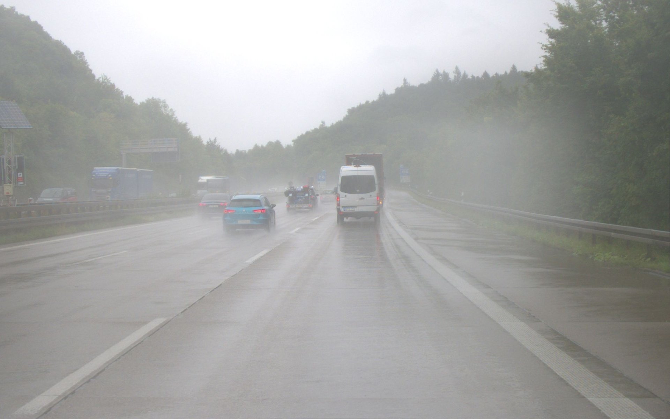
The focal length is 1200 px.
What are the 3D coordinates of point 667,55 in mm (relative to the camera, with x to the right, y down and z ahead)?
(9492, -4224, 33969)

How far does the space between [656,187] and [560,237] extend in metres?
5.19

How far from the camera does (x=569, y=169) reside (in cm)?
5681

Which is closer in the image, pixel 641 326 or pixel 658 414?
pixel 658 414

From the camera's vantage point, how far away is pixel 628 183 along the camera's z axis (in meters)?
42.2

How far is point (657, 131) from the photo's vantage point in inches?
1452

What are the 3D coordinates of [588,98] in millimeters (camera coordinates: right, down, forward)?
(10290, -4245, 48156)

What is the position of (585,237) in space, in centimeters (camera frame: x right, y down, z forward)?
(719, 91, 3406)

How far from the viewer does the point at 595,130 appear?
164 ft

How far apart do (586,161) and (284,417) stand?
159ft

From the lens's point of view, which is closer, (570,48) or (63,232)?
(63,232)

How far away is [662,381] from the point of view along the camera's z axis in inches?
372

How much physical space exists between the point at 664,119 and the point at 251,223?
1460cm

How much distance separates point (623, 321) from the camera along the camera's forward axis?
13486 mm

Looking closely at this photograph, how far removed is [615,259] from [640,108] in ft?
48.9

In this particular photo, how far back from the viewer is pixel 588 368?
32.8ft

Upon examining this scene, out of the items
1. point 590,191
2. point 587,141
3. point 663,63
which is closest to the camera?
point 663,63

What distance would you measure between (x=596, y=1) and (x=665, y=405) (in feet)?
138

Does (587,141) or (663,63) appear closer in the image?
(663,63)

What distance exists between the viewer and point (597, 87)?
45.3 m

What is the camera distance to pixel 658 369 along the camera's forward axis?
10009 millimetres

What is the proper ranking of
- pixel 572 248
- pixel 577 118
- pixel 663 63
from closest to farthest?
pixel 572 248
pixel 663 63
pixel 577 118

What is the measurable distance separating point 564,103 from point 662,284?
2881 centimetres
